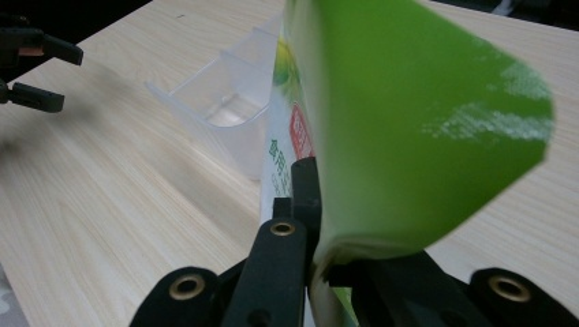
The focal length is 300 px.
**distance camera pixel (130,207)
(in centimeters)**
29.8

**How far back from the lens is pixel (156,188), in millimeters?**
307

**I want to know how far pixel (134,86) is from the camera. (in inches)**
16.4

